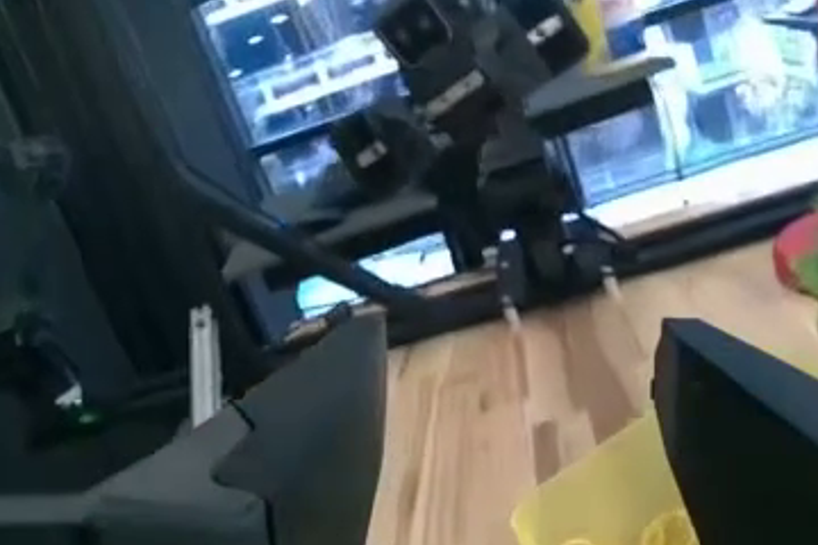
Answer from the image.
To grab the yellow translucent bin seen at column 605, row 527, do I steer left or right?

right

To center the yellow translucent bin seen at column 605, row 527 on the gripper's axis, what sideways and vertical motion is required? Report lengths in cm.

right: 6.9 centimetres, down: 24.8 centimetres

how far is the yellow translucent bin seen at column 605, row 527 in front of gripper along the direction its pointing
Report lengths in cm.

22.0 centimetres

